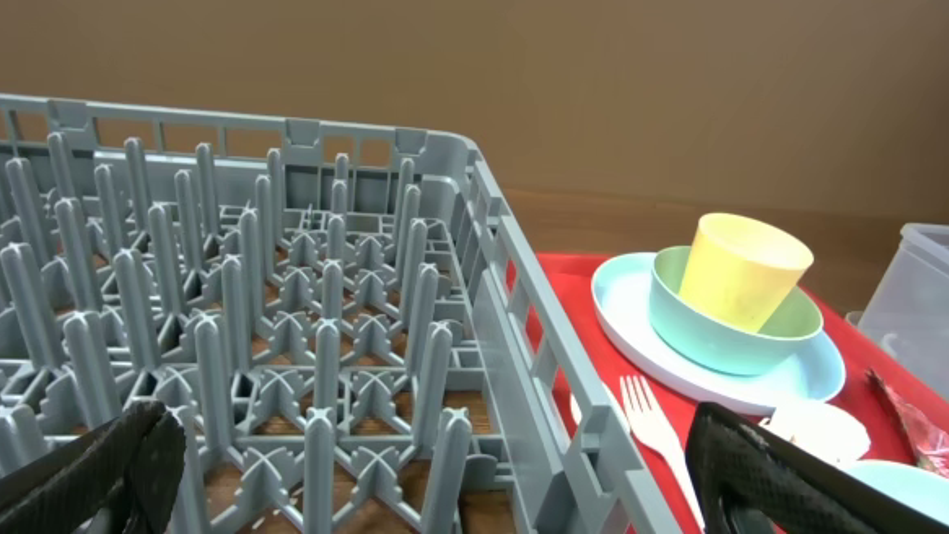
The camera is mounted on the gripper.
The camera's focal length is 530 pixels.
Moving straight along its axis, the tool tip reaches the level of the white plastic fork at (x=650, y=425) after 17.2 centimetres.
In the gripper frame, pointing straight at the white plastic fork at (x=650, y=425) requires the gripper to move down.
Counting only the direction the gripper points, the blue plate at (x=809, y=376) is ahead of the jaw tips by 22.6 centimetres.
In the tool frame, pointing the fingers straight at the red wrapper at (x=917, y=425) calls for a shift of 32.0 centimetres right and 18.9 centimetres down.
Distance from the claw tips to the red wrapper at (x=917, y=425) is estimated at 41.7 centimetres.
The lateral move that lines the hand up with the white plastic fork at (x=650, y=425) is 13.3 centimetres right.
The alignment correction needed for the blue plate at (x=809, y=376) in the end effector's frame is 27.0 centimetres right and 18.1 centimetres down.
